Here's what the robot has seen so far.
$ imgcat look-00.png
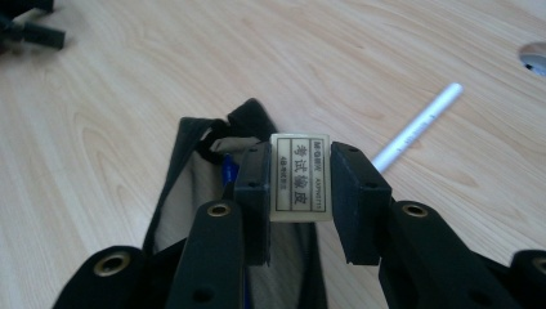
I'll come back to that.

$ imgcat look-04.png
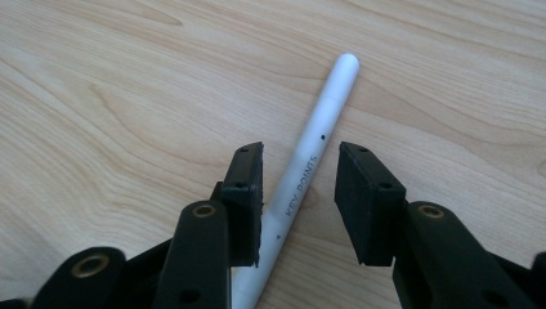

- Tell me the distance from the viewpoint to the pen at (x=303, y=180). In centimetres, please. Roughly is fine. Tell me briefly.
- That's 12 cm.
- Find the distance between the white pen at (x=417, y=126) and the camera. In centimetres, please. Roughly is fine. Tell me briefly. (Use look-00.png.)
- It's about 24 cm away.
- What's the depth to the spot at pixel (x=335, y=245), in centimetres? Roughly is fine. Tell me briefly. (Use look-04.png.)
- Depth: 12 cm.
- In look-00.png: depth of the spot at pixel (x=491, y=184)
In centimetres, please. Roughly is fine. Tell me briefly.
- Maybe 22 cm.
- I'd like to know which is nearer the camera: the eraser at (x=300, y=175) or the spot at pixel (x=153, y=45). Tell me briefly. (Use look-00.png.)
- That would be the eraser at (x=300, y=175).
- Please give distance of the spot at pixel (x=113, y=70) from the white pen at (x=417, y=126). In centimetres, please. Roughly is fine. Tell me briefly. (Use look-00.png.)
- Around 34 cm.
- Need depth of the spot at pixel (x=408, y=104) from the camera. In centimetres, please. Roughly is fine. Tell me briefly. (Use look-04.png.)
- The spot at pixel (x=408, y=104) sits about 14 cm away.
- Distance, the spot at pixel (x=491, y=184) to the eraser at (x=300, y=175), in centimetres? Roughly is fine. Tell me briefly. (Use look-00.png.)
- approx 20 cm
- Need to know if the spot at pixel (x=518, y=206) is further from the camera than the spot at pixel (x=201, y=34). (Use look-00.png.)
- No
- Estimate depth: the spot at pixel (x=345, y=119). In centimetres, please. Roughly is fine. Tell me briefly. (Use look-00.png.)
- Depth: 26 cm.
